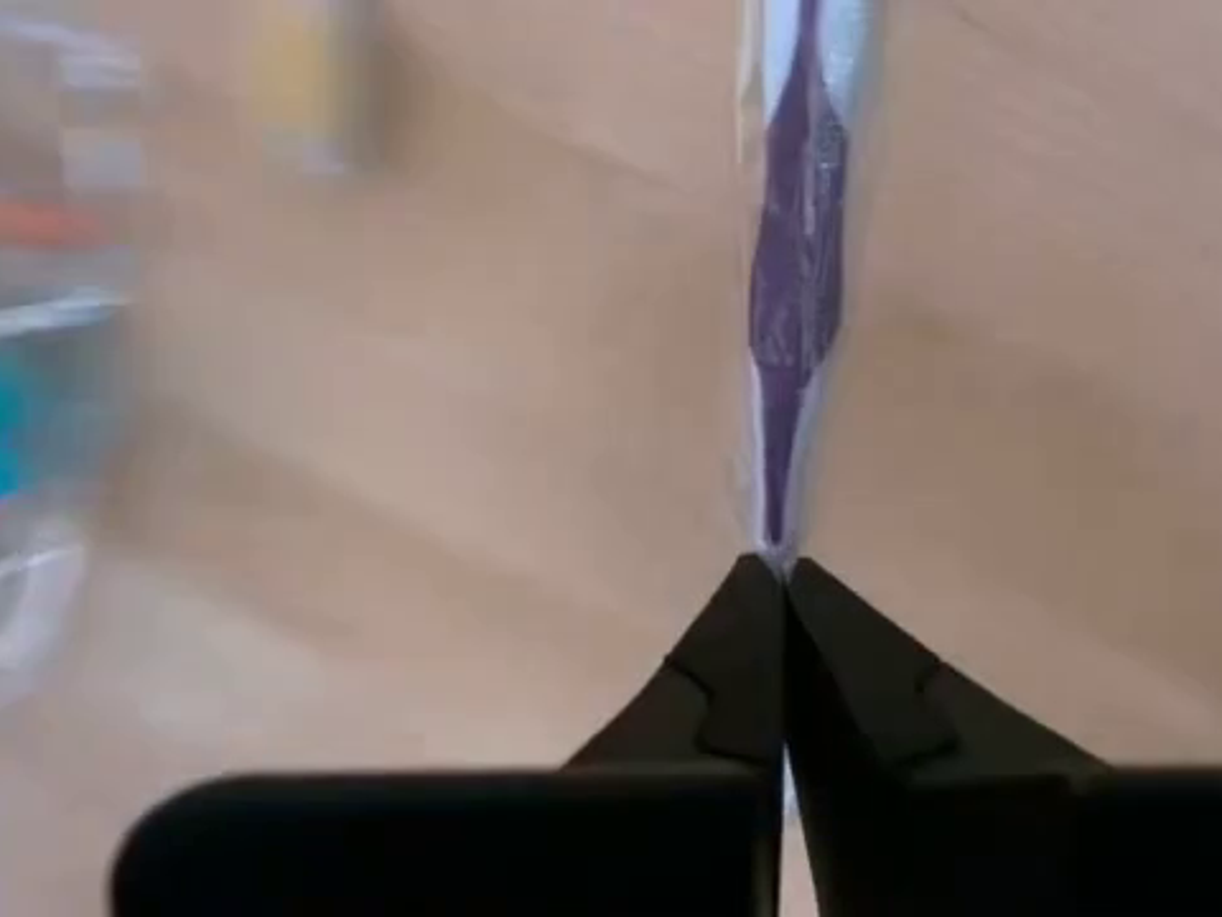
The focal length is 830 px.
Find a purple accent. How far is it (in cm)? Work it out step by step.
Location: (803, 207)
Opposite edges: (753, 270), (842, 274)
Size in the image = √((842 − 753)² + (274 − 270)²) = 89 px
Real size ≈ 1.7 cm
Depth = focal length × real size ÷ size in the image = 830 × 1.7 ÷ 89 = 15.9 cm
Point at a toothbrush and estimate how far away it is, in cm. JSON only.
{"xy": [821, 47], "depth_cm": 15.0}
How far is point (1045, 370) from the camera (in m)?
0.161
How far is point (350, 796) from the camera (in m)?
0.034
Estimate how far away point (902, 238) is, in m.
0.158
